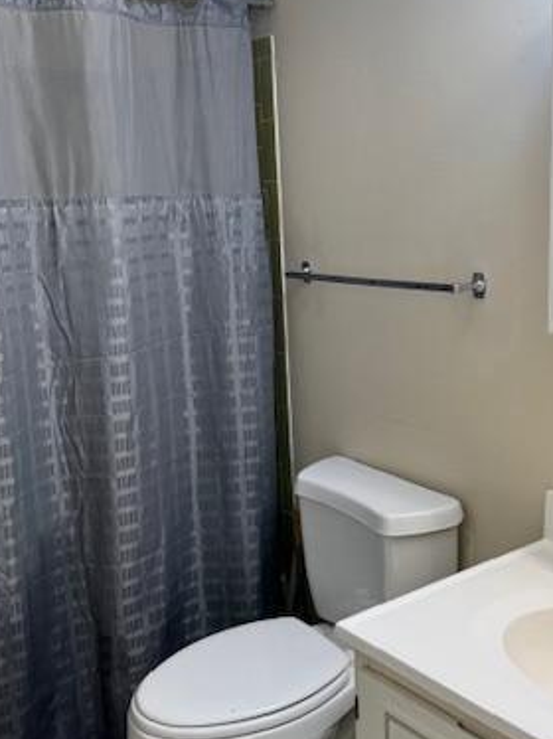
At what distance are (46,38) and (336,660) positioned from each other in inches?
60.6

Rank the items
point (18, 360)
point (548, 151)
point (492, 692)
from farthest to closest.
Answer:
1. point (18, 360)
2. point (548, 151)
3. point (492, 692)

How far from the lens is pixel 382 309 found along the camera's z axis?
2104 mm

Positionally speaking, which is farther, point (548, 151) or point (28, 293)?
point (28, 293)

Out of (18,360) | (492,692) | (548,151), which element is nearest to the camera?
(492,692)

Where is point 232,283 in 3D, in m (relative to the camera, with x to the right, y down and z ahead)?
(-0.12, -0.23, 2.33)

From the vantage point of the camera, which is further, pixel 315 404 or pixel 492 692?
pixel 315 404

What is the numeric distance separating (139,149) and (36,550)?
3.28 ft

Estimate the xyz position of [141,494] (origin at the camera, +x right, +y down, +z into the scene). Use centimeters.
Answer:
(-33, 31, 221)

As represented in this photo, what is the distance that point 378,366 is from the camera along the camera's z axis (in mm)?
2145

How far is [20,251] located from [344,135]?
31.9 inches

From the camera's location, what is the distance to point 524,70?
165 cm

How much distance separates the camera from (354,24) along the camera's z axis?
2.04 meters

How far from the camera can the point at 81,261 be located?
6.92 ft

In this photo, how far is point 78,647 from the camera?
2.25m

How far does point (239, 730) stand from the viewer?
1742 millimetres

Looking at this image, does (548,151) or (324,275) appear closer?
(548,151)

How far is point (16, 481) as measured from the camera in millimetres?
2067

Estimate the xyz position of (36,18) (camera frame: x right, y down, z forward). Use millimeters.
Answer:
(-540, -794, 2014)

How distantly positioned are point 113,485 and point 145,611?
35 cm

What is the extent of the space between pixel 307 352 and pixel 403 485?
0.52 m

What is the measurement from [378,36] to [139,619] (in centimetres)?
153

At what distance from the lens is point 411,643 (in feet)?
4.50
